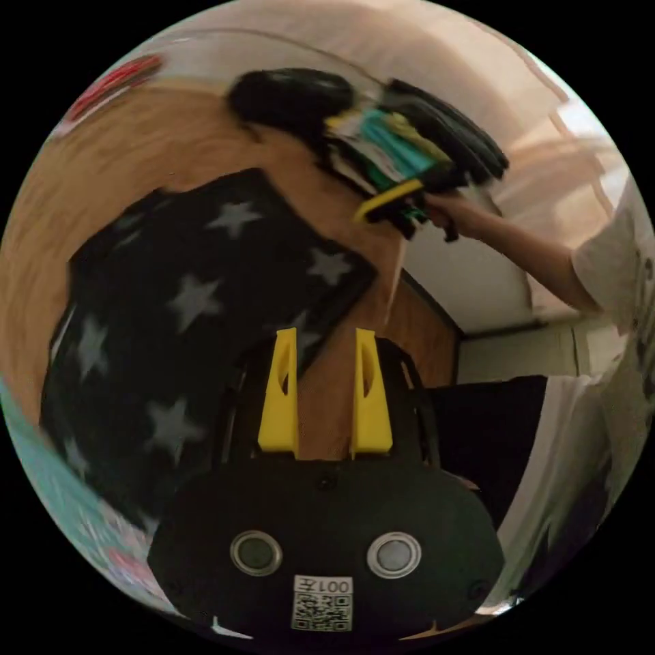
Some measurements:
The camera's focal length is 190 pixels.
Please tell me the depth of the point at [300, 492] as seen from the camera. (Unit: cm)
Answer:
~4.3 cm
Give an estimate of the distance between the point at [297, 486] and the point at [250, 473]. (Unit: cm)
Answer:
~1.6 cm
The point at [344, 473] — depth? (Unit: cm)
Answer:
~4.9 cm
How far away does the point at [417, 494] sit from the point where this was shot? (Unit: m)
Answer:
~0.041 m
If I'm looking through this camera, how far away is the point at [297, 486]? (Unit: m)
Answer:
~0.045 m
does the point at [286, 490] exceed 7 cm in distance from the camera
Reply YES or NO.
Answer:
NO
